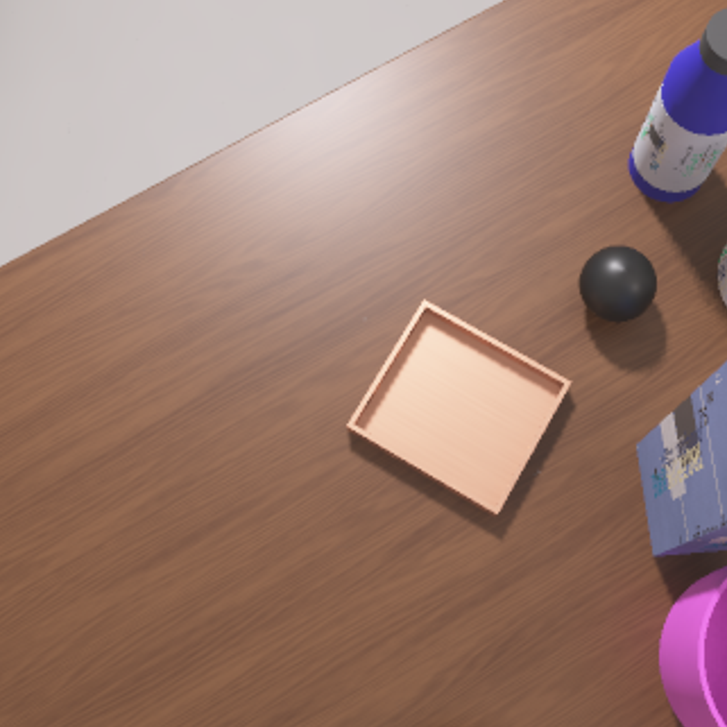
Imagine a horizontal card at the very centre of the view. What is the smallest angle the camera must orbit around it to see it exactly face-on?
15 degrees.

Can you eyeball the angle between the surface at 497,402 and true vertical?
90 degrees.

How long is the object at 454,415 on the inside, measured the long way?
0.088 m.

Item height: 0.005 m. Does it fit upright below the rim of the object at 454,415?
Yes.

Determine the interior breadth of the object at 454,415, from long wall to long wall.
0.078 m.

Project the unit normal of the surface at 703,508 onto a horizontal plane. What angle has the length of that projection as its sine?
90 degrees.

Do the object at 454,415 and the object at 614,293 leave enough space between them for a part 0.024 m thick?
Yes.

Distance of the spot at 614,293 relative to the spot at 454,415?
0.110 m.

